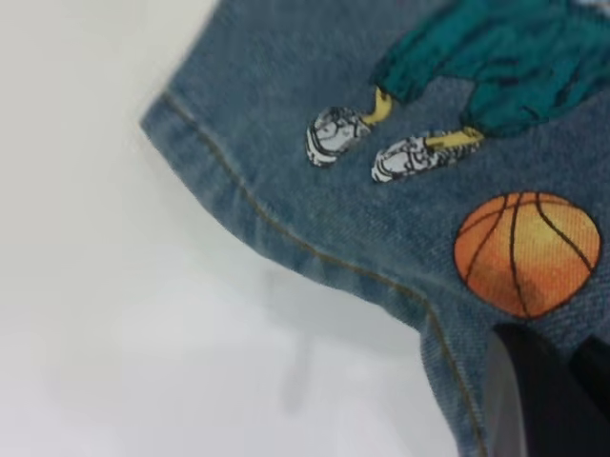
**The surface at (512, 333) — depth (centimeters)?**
The camera is 12.2 cm from the surface at (512, 333).

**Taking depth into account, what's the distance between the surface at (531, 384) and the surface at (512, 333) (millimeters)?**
23 mm or so.

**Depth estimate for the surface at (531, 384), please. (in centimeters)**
10.0 cm.

